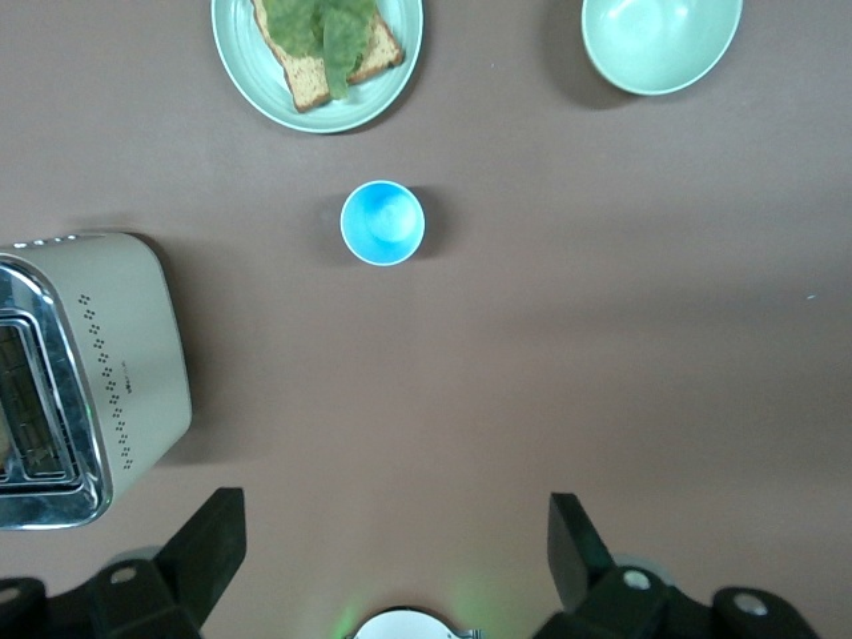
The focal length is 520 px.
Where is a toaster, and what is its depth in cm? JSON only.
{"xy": [127, 360], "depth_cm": 48.1}
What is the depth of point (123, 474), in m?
0.473
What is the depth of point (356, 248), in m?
0.494
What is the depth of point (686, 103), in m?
0.510
